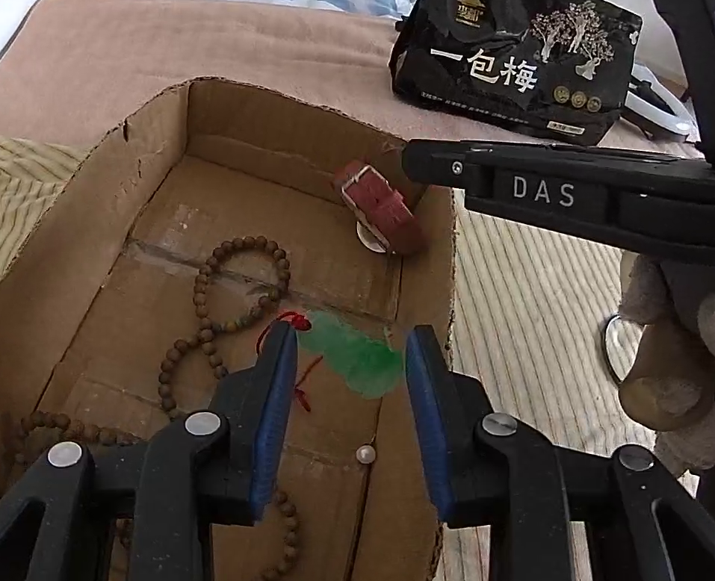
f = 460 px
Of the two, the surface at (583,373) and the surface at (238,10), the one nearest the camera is the surface at (583,373).
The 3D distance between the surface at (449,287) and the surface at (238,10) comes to 40.8 cm.
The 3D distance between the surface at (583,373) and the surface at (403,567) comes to 18.2 cm.
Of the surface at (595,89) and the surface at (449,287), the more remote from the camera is the surface at (595,89).
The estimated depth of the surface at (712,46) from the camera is 7.7 cm.
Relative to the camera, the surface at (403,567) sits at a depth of 14.3 cm.
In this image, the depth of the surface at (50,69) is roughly 30.6 cm.
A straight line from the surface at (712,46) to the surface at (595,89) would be 36.2 cm long.
